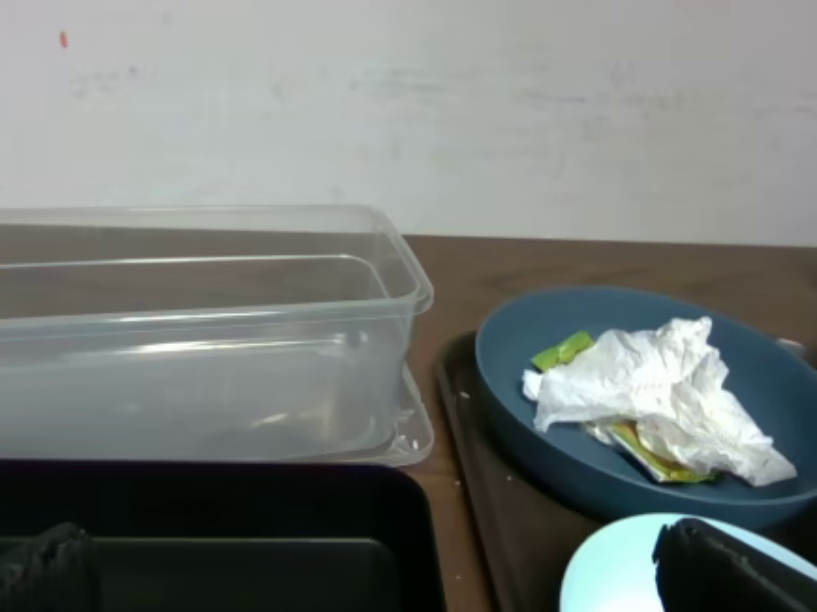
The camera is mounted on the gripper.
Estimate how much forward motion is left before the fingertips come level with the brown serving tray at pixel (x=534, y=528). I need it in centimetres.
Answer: About 16.0 centimeters
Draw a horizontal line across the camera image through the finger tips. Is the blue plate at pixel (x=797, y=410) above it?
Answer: Yes
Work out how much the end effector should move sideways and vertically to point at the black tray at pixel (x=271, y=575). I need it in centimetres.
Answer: 4.5 centimeters to the left; 14.2 centimeters down
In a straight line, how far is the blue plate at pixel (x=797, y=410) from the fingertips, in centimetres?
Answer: About 33.7 centimeters
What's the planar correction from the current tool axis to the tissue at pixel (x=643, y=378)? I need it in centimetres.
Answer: 15.6 centimeters to the right; 10.4 centimeters down
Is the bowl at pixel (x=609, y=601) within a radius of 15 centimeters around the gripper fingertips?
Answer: No
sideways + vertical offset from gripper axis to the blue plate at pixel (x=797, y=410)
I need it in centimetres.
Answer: 23.5 centimeters to the right; 11.1 centimeters down
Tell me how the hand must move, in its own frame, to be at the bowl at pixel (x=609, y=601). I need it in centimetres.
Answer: 9.6 centimeters to the right; 13.2 centimeters down; 10.4 centimeters forward
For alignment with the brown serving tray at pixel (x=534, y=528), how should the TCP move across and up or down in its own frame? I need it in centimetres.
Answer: 8.0 centimeters to the right; 14.6 centimeters down
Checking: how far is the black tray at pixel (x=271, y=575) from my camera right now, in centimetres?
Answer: About 27.1 centimeters
